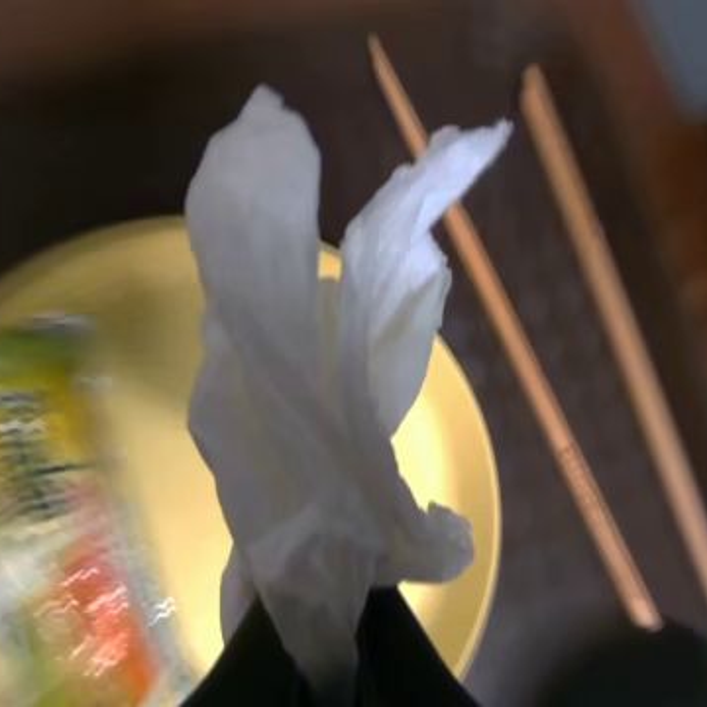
### Where would you grab the pale yellow plate @ (150, 323), its right or left side, to pull it out toward the nearest side edge of the image? Answer in JSON.
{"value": "left"}

### If the photo were rotated a quarter turn counterclockwise, would the green-and-yellow wrapper @ (42, 513) end up nearer the bottom or top? Answer in JSON.
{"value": "bottom"}

